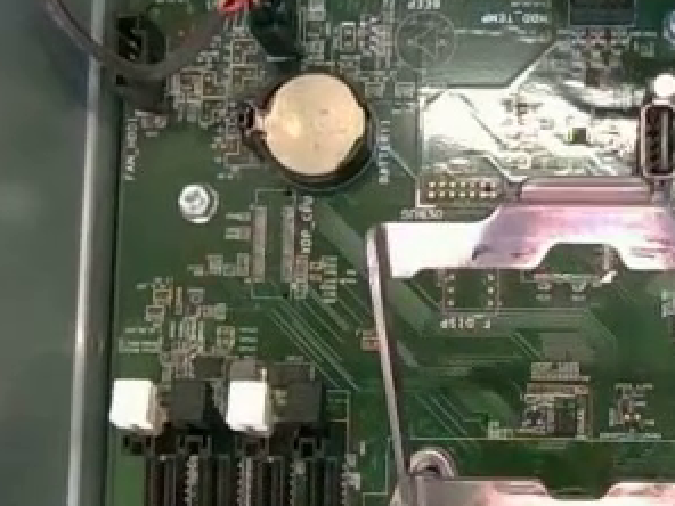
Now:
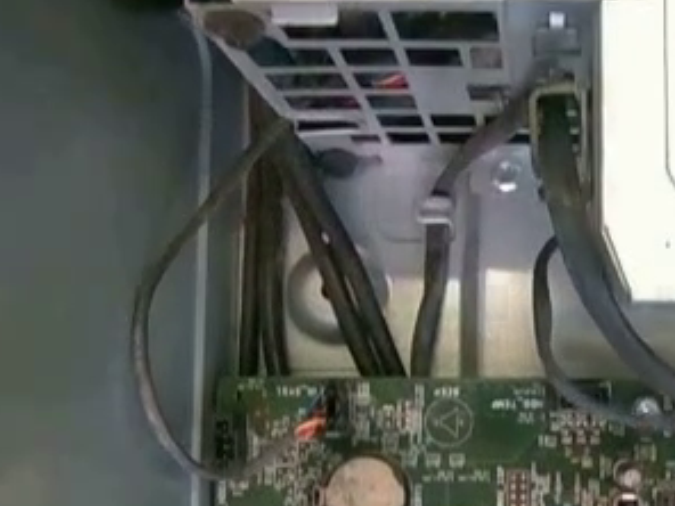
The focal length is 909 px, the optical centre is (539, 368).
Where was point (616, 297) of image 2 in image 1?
out of view
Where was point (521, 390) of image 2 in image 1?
[519, 2]
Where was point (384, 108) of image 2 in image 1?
out of view
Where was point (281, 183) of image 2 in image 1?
out of view
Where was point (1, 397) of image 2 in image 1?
out of view
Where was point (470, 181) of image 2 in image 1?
out of view
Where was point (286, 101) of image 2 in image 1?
out of view
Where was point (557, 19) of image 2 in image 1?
out of view
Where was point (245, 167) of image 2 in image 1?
out of view
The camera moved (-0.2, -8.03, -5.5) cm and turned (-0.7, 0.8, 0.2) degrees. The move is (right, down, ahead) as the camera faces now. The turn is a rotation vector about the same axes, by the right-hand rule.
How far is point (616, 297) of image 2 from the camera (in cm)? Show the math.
Match in image 1: out of view, so can't triangulate
Depth by eye ≈ 16.3 cm
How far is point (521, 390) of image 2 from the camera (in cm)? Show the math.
Match in image 1: (519, 2)
Lens distortion: small
Without the rotation = (519, 2) rotated by (0.7, -0.8, -0.2) degrees = (505, -11)
Shift in y = -11 − 390 = -401 px
Pixels from centre = -11 − 368 = -379 px
Depth = (focal length × move down − pixels from centre × move ahead) / shift = (909 × (-8.03) − (-379) × (-5.5)) / (-401) = (-7299.27 − 2084.5) / (-401) = -9383.77 / (-401) = 23.4 cm
